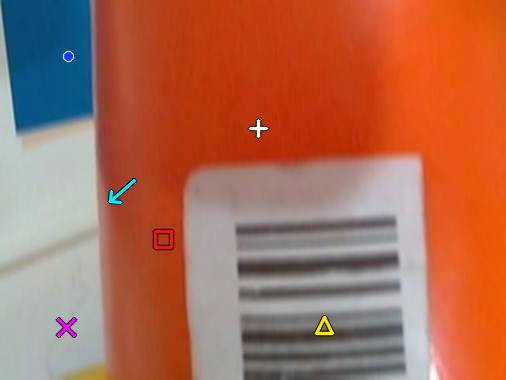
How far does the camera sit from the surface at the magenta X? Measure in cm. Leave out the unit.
53.8
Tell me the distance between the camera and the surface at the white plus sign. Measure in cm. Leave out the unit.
5.2
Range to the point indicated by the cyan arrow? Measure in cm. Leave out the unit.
6.3
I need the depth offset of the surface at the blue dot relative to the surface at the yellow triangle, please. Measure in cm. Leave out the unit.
59.3
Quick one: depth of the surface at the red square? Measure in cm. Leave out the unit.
5.6
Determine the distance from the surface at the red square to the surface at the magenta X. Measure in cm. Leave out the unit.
51.4
